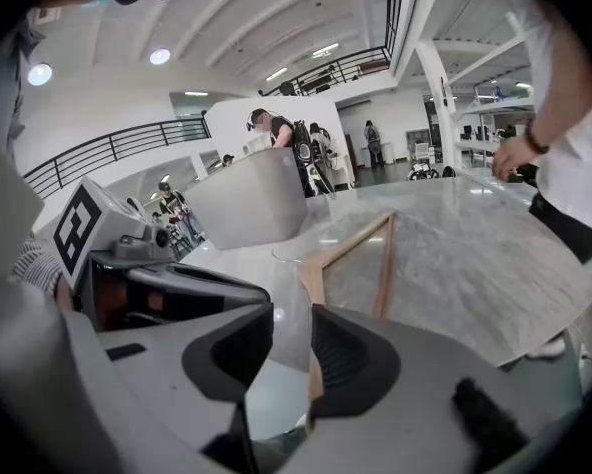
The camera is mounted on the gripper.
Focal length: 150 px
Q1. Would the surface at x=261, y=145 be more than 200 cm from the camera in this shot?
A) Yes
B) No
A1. A

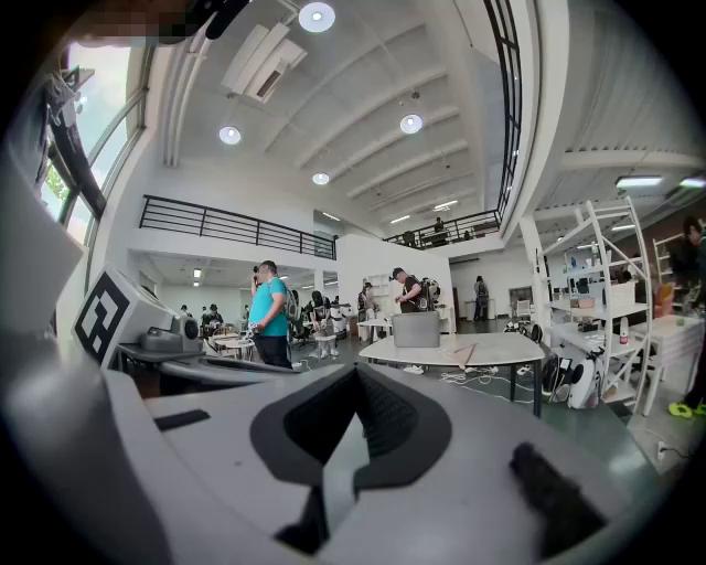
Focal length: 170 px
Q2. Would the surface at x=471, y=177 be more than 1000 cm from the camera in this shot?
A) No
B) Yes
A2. A

